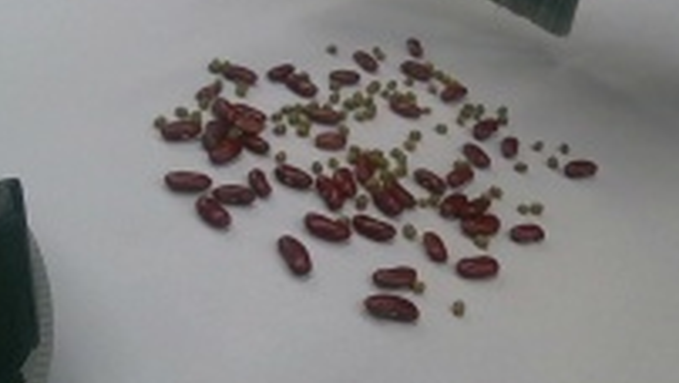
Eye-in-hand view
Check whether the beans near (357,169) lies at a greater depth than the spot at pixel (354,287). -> yes
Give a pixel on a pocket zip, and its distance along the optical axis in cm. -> I can't answer that: there isn't a pocket zip in the photo.
